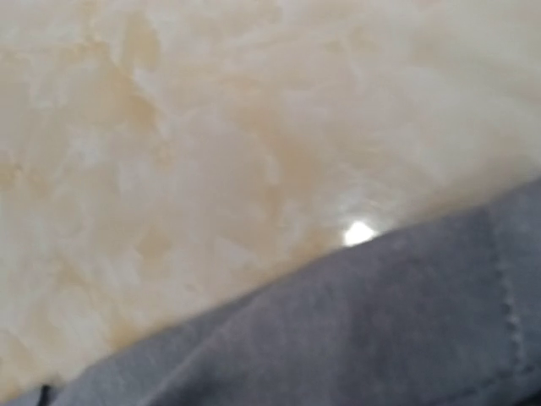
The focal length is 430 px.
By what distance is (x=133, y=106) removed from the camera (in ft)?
0.442

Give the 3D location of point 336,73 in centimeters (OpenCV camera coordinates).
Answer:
(1.9, -3.6, 11.5)

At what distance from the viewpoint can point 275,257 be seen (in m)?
0.111

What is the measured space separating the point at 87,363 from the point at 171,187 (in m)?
0.060

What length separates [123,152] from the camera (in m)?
0.132

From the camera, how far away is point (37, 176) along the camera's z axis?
0.143 m

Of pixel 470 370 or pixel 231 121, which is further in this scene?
pixel 231 121

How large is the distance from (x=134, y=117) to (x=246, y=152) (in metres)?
0.042

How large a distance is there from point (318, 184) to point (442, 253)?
35 millimetres

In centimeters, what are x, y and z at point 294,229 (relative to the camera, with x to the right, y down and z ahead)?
(0.7, 0.7, 11.1)

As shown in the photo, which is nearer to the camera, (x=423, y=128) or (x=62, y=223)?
(x=423, y=128)

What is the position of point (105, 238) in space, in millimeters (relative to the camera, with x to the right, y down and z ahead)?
(-50, 11, 128)

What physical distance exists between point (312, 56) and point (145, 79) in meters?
0.055

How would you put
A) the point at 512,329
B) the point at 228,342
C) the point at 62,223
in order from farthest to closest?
the point at 62,223
the point at 228,342
the point at 512,329

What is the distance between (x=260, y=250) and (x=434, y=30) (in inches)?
3.01

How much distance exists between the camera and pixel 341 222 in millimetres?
107

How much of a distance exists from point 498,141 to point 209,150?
0.255 feet

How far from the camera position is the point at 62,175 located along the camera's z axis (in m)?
0.139

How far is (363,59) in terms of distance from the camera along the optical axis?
114mm

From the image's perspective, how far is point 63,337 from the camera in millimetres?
127

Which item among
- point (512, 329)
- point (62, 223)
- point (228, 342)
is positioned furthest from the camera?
point (62, 223)

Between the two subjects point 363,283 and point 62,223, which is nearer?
point 363,283

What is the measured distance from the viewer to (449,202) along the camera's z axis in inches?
3.93
